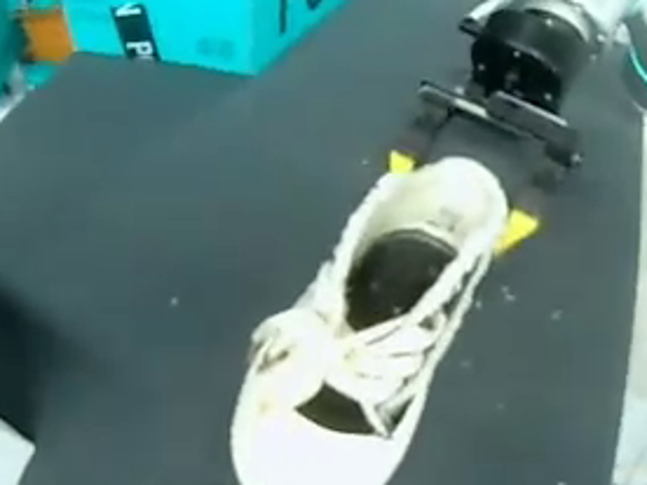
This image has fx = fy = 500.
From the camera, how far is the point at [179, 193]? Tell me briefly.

Close to 39.9 centimetres.

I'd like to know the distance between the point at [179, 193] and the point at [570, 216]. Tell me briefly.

Close to 33.5 centimetres.

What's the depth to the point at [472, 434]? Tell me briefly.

Estimated at 28.2 centimetres.

